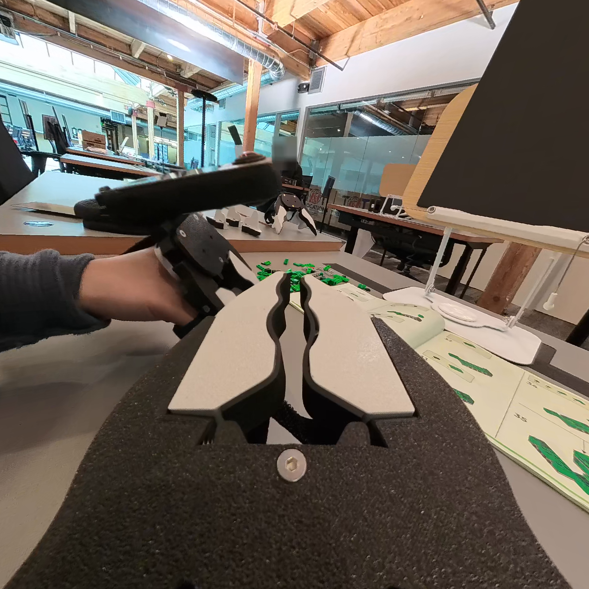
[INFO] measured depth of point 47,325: 0.175 m
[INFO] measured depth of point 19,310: 0.163 m
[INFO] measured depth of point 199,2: 3.471 m
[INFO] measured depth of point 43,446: 0.144 m
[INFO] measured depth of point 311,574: 0.037 m
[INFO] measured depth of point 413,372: 0.074 m
